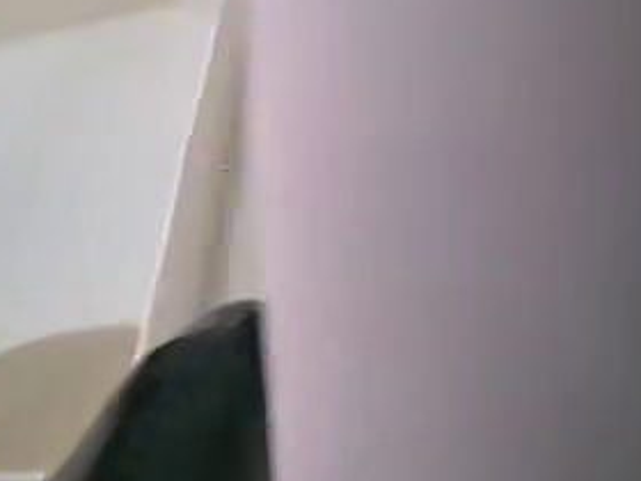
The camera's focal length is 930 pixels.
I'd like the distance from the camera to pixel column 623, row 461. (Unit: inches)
2.0
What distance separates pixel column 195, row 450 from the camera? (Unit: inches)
2.7
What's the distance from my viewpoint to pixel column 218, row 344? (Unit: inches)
3.1
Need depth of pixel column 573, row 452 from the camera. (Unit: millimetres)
50
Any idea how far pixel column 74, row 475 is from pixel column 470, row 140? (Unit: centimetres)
4.0
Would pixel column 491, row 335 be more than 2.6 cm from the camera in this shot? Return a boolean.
true
